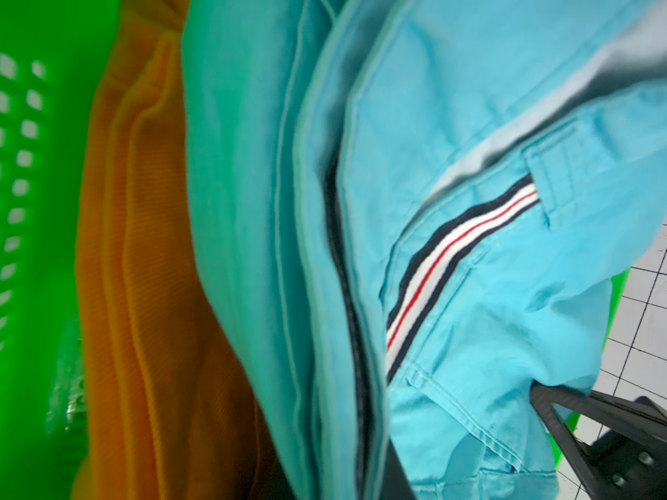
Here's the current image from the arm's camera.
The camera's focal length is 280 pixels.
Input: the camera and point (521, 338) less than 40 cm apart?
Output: Yes.
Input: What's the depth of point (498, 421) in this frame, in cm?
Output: 17.8
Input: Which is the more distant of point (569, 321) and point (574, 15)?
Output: point (569, 321)
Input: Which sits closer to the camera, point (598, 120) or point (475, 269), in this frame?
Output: point (598, 120)
